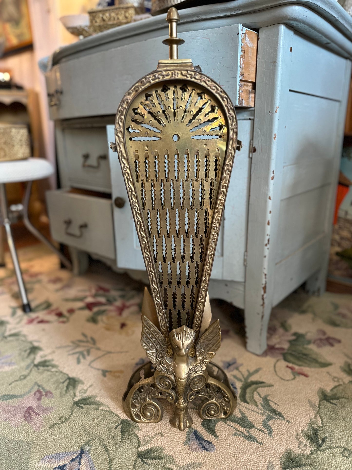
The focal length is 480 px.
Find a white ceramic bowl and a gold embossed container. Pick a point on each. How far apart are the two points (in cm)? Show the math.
White ceramic bowl: at (75, 20), depth ≈ 189.5 cm
Gold embossed container: at (110, 17), depth ≈ 174.9 cm
Difference across the image ≈ 16.6 cm
Depth difference = 189.5 − 174.9 = 14.6 cm
Distance = √(difference across the image² + depth difference²) = √(16.6² + 14.6²) = 22.1 cm
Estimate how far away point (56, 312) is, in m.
1.956
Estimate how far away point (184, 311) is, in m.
1.334
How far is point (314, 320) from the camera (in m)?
1.864
